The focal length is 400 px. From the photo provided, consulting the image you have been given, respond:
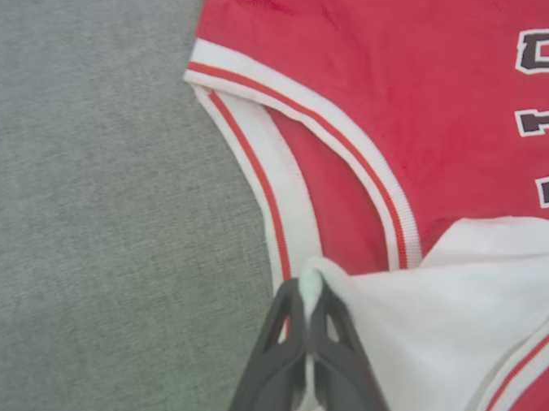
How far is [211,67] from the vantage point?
176mm

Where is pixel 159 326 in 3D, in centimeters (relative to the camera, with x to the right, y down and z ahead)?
(-4.6, 4.9, 16.4)

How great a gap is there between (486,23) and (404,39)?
42mm

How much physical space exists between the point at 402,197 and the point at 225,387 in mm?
106

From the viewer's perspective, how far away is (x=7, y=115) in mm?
191

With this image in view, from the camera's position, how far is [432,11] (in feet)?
0.590

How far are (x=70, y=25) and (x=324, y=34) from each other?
0.123m

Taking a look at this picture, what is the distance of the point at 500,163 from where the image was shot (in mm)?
165

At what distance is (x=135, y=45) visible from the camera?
0.636ft

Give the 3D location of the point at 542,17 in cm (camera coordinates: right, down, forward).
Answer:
(12.7, -9.0, 17.7)

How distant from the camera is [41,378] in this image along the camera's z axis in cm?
16.3

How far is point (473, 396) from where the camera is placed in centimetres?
13.0

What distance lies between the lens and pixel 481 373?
132 millimetres

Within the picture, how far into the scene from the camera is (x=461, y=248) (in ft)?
0.489

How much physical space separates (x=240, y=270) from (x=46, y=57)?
0.451 ft

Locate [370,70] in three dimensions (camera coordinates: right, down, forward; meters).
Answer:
(0.043, -0.060, 0.174)

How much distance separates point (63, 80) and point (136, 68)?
3.4 cm

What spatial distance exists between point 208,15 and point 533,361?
0.642 ft
